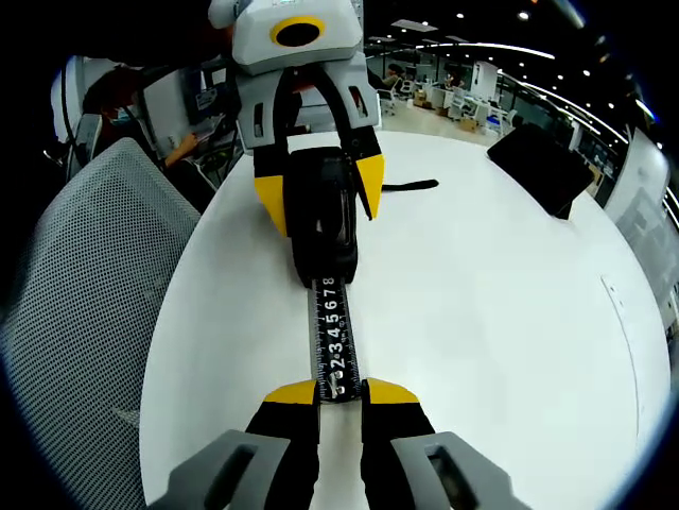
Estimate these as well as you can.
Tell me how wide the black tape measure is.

approximately 22 millimeters

